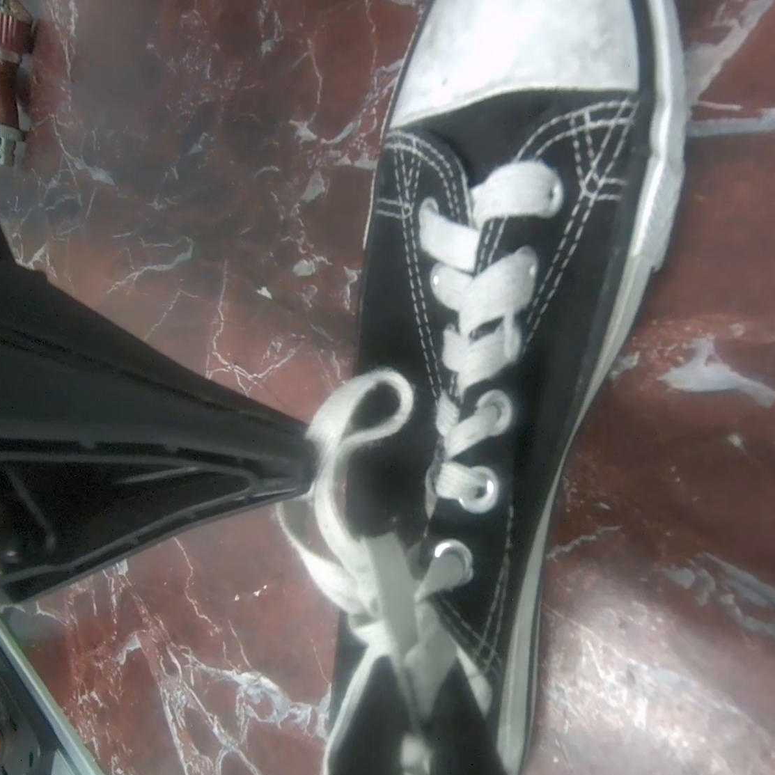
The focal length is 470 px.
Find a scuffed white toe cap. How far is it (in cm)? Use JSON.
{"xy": [491, 47], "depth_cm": 11.4}
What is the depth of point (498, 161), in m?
0.115
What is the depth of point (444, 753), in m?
0.069
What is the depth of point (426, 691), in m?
0.082
